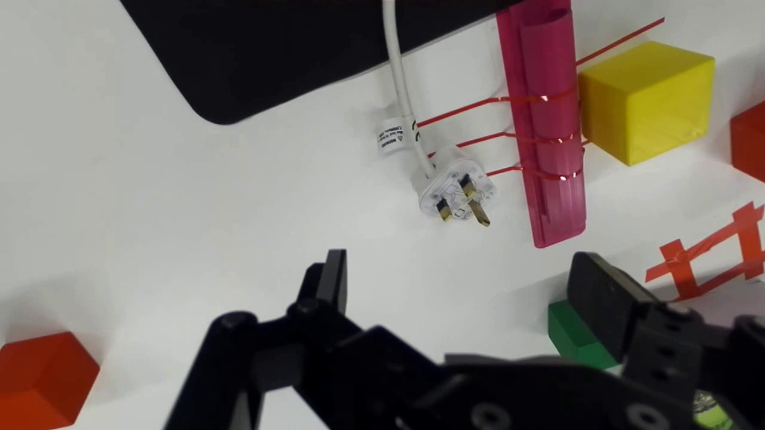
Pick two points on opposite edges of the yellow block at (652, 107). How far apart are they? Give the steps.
Physical size ≈ 6.7 cm
Opposite edges: (629, 49), (670, 149)
Size in pixels = √((670 − 629)² + (149 − 49)²) = 108 px
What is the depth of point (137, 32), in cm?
21.5
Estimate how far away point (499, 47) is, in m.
0.247
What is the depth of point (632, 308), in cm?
12.0
